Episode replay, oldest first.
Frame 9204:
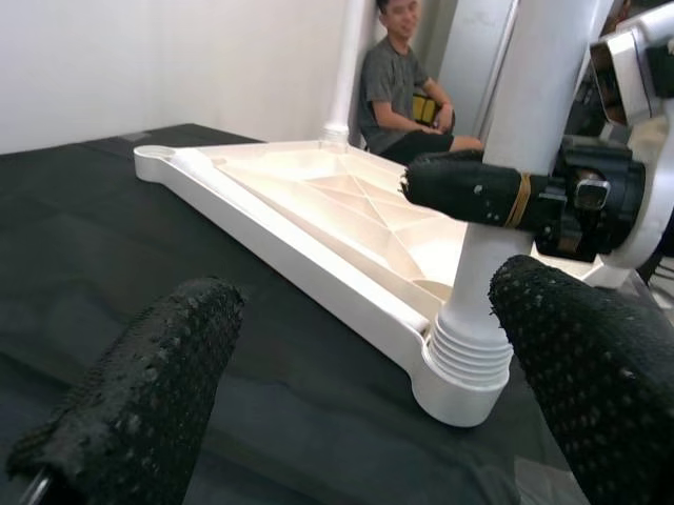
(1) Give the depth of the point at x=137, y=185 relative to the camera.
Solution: 22.0 in.
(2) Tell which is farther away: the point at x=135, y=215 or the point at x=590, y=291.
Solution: The point at x=135, y=215.
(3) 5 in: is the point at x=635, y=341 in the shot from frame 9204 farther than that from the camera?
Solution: No.
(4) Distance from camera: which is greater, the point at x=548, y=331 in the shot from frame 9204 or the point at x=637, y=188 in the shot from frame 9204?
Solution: The point at x=637, y=188 in the shot from frame 9204.
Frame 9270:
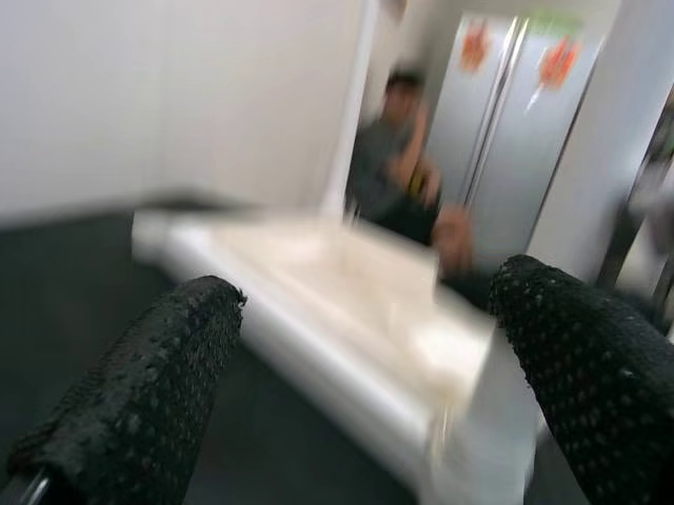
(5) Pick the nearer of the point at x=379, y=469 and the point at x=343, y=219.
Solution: The point at x=379, y=469.
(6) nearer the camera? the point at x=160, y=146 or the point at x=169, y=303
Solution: The point at x=169, y=303.
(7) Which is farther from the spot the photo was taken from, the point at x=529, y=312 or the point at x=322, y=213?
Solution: The point at x=322, y=213.
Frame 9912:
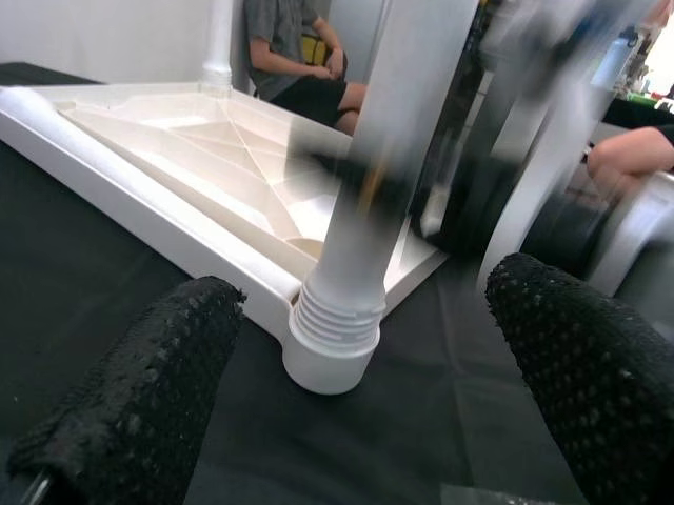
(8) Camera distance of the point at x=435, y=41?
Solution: 6.7 in.
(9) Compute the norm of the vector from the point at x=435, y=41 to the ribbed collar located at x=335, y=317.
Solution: 5.6 in.
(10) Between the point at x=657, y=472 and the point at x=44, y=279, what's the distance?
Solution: 13.2 in.
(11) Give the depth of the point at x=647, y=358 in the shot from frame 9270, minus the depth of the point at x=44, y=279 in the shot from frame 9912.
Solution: -9.0 in.
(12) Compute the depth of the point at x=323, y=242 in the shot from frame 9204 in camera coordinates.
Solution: 17.1 in.
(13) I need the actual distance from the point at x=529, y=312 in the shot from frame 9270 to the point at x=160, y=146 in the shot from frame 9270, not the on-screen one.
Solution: 33.4 in.
